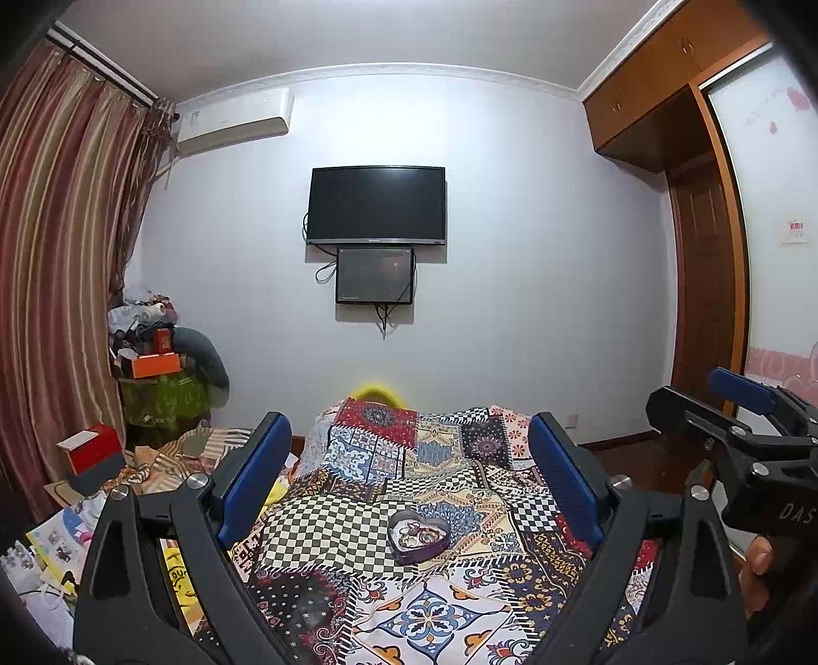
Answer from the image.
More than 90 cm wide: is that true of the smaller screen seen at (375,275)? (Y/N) N
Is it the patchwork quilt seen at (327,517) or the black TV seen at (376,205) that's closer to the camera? The patchwork quilt
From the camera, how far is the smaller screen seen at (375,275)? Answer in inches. About 61.1 in
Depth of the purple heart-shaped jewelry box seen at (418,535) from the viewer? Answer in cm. About 41.7 cm
